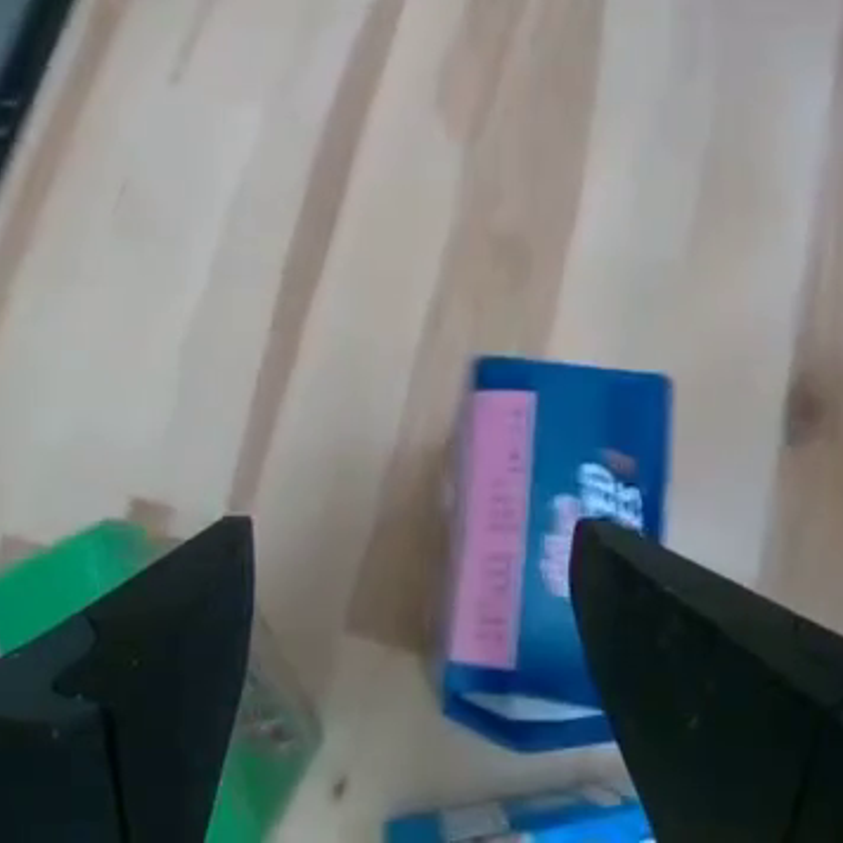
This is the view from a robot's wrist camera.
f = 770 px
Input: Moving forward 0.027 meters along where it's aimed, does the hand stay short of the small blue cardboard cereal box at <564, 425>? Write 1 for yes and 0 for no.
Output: 1
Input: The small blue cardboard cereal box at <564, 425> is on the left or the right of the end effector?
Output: Looks like right.
